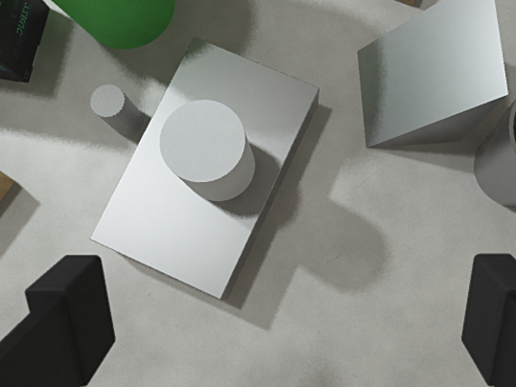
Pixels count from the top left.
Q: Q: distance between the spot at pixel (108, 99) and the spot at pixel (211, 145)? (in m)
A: approx. 0.085 metres
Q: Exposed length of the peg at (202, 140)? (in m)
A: approx. 0.042 metres
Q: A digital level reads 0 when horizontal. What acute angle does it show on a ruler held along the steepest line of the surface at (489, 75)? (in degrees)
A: approx. 48 degrees
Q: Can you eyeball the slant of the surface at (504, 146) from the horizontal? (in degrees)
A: approx. 84 degrees
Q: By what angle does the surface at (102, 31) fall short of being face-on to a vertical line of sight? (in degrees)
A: approx. 83 degrees
